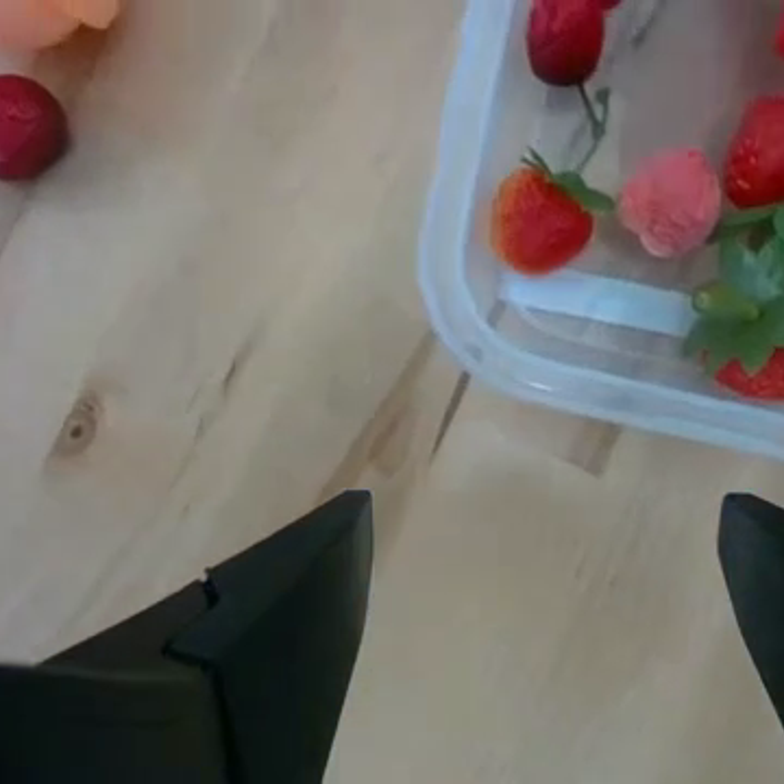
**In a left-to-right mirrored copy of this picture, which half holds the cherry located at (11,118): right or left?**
right

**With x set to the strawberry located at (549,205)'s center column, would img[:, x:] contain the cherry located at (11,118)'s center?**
no

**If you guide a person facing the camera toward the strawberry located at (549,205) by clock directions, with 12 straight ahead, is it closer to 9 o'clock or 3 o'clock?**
9 o'clock

